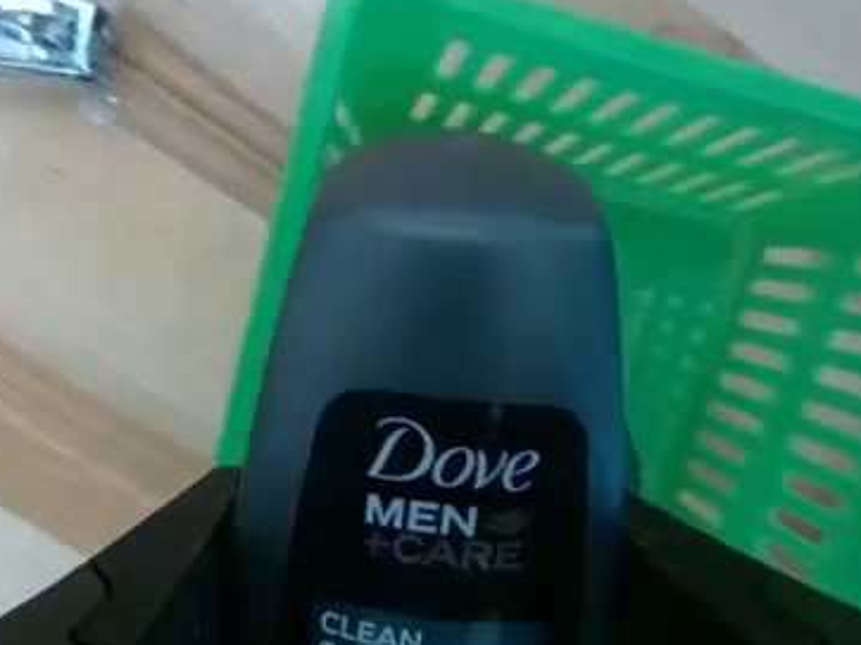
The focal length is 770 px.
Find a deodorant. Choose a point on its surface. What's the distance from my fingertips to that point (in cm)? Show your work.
Where the fingertips would meet: pixel (402, 499), depth ≈ 10.9 cm
Deodorant: pixel (429, 527), depth ≈ 7.5 cm
Ahead = object depth - fingertip depth = 7.5 - 10.9 = -3.4 cm
Right of the fingertips ≈ -0.1 cm
Down from the fingertips ≈ -0.3 cm
Straight-line distance = √(ahead² + right² + down²) = √((-3.4)² + (-0.1)² + (-0.3)²) = 3.4 cm
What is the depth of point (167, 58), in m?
0.16
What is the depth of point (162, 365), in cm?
17.6
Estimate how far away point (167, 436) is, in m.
0.18
